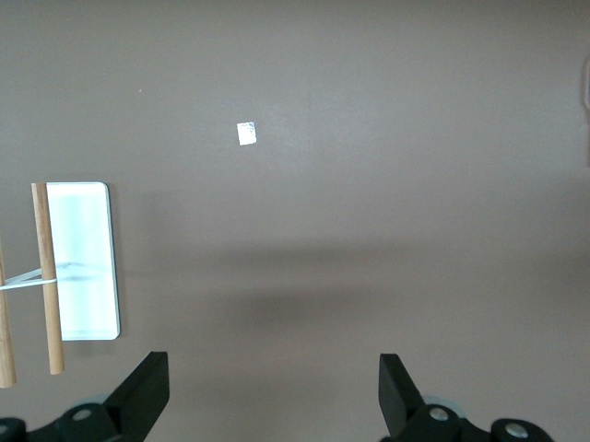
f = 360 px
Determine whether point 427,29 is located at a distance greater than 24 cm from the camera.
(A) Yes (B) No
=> A
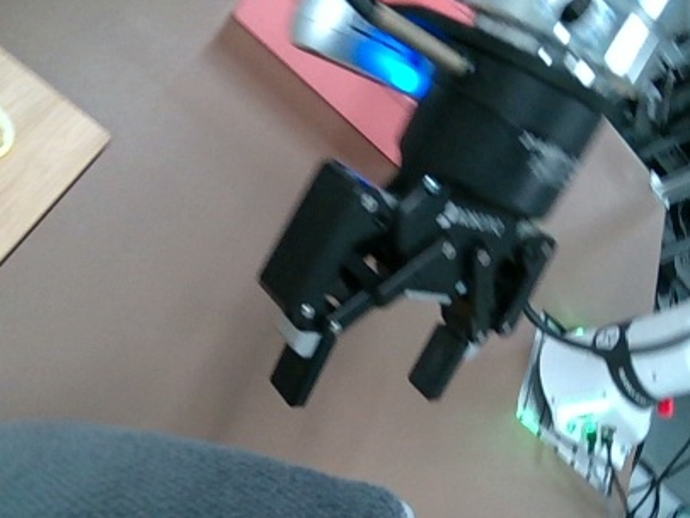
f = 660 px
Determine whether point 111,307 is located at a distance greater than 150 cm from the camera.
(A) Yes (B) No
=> B
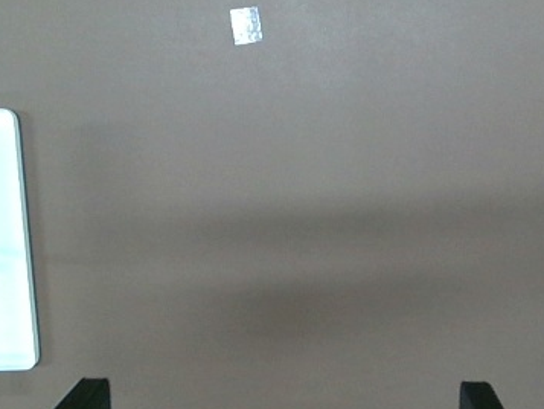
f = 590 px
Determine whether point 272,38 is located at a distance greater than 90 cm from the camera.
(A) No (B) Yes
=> A
